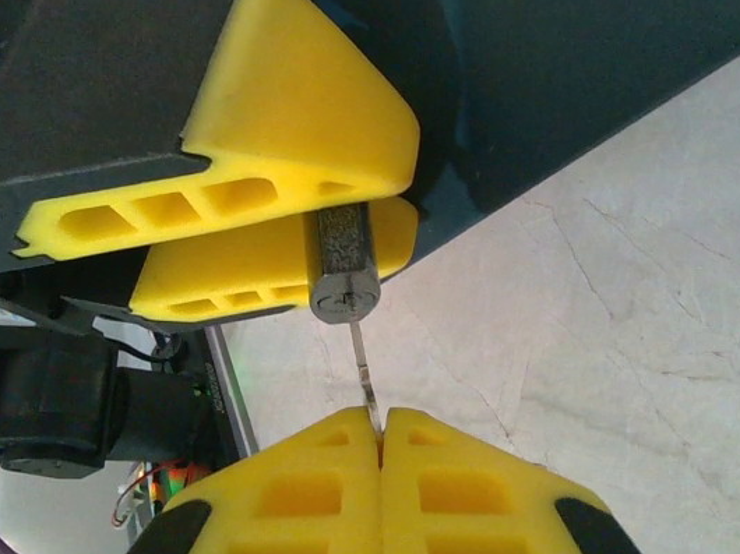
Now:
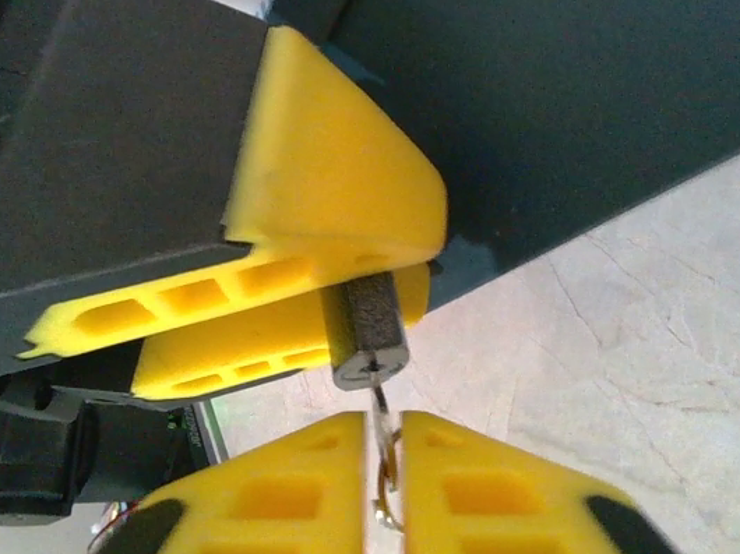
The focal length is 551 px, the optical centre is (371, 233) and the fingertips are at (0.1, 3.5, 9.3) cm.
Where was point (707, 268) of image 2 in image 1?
[718, 246]
